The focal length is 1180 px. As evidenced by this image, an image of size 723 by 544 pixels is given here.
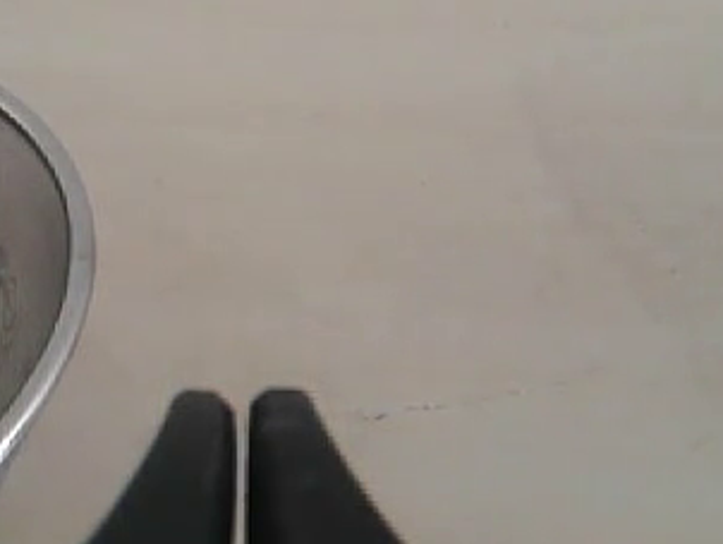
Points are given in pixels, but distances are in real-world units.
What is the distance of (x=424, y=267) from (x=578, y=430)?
7.6 centimetres

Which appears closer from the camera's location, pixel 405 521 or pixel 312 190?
pixel 405 521

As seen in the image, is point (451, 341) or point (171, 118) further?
point (171, 118)

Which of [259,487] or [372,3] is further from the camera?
[372,3]

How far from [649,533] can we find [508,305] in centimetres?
8.6

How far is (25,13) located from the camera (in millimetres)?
499

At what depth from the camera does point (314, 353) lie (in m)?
0.35

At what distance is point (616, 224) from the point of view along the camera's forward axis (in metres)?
0.41

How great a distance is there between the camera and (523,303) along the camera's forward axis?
376 mm

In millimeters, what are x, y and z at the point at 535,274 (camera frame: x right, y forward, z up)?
(55, 387, 0)

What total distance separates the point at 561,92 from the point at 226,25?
0.14 metres

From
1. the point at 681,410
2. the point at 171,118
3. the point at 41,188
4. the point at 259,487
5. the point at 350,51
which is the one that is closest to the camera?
the point at 259,487

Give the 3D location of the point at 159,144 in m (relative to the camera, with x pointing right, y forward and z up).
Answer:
(-0.075, 0.429, 0.047)

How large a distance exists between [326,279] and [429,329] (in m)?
0.04

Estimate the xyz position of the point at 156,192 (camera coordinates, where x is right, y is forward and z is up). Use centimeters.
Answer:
(-7.1, 40.6, 2.7)

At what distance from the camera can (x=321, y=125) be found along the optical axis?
1.462ft

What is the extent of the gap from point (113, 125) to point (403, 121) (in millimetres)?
111

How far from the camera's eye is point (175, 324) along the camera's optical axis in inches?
14.06

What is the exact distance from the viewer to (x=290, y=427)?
11.0cm

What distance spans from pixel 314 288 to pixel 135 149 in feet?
0.32

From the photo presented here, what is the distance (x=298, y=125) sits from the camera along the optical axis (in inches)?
17.51

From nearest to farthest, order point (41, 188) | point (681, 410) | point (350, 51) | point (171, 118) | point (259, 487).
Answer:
1. point (259, 487)
2. point (41, 188)
3. point (681, 410)
4. point (171, 118)
5. point (350, 51)

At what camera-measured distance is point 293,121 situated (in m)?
0.45
